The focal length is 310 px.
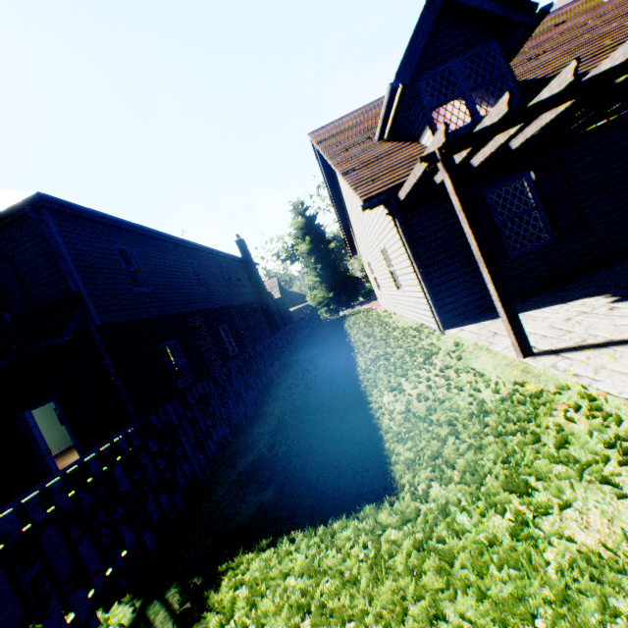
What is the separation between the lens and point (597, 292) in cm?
546

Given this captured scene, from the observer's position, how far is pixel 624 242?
6.96 metres

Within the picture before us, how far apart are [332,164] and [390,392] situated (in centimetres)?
709

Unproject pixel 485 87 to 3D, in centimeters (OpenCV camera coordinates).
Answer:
(438, -578, 802)

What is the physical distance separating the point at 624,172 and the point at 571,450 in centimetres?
766

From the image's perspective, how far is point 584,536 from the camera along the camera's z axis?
73.1 inches

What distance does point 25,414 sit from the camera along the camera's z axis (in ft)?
27.3

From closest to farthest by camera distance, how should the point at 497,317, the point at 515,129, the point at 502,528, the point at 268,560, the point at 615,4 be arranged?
1. the point at 502,528
2. the point at 268,560
3. the point at 515,129
4. the point at 497,317
5. the point at 615,4

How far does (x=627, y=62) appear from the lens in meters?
3.90

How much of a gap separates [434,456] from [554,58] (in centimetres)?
1123

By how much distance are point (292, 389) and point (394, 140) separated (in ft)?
23.9

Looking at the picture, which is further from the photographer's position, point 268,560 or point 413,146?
point 413,146

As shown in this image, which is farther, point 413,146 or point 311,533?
point 413,146

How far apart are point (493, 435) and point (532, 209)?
6.28m

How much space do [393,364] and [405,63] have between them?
20.8 feet

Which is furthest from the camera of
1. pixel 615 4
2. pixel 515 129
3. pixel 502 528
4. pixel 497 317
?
pixel 615 4

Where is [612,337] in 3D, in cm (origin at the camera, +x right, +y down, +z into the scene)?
(362, 28, 380)

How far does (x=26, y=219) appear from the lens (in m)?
8.03

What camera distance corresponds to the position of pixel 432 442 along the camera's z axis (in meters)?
3.33

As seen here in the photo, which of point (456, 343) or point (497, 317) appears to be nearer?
point (456, 343)

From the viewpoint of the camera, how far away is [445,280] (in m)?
7.32

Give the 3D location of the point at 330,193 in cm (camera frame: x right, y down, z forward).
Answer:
(74, -548, 1433)

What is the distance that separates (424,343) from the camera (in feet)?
22.8
